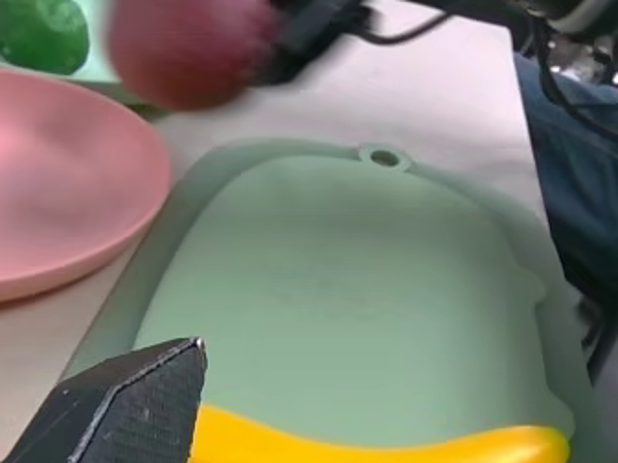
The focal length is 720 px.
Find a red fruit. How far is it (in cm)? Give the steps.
Position in the image: (194, 24)
Opposite edges: (112, 6), (267, 58)
Size in the image = √((267 - 112)² + (58 - 6)²) = 163 px
Physical size ≈ 6.3 cm
Depth = focal length × physical size / size in the image = 720 × 6.3 / 163 = 27.8 cm
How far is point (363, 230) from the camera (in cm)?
37.6
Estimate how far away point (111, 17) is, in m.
0.282
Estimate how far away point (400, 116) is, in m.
0.511
